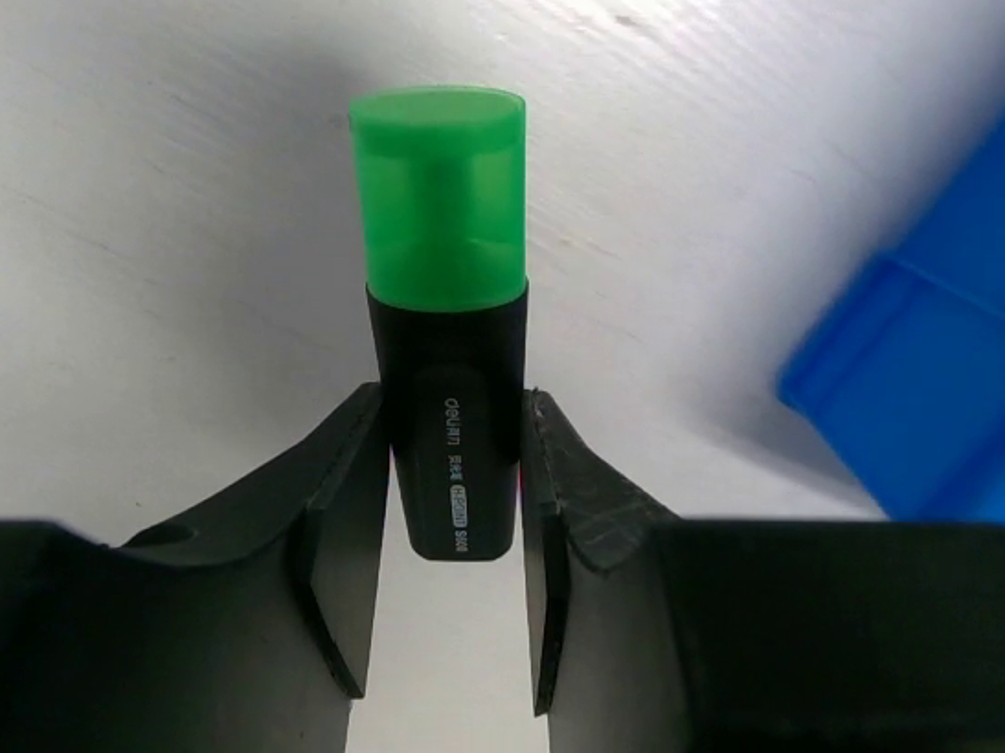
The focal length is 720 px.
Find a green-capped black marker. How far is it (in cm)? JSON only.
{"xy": [441, 149], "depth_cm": 10.2}
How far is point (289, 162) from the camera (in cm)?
18.3
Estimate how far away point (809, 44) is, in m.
0.181
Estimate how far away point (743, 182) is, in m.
0.197
